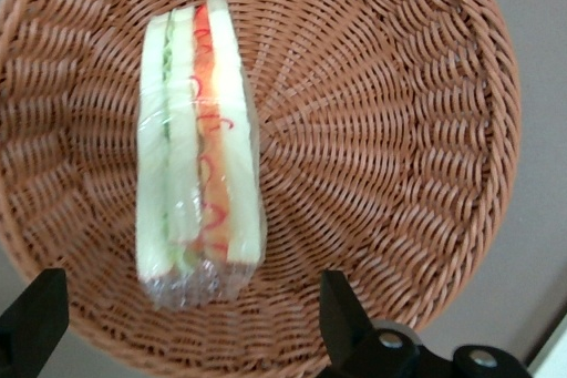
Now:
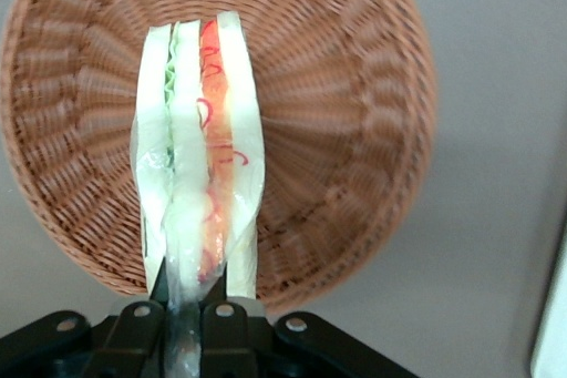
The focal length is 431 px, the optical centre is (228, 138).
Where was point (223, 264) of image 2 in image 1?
moved
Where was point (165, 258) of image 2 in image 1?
moved
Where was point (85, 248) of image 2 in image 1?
[34, 251]
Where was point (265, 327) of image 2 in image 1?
on the gripper
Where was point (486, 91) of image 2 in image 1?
[509, 221]
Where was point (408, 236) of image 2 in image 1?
hidden
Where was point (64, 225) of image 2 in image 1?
[17, 215]
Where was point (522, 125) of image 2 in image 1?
[524, 264]
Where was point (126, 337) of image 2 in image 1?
on the gripper
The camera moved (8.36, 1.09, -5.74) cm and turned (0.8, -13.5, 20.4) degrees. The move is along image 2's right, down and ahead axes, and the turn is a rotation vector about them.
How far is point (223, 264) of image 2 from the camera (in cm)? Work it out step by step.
Match in image 1: it moved, so can't triangulate
Depth by eye ≈ 14.4 cm
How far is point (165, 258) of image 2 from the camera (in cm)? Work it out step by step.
Match in image 1: it moved, so can't triangulate
Depth by eye ≈ 14.2 cm
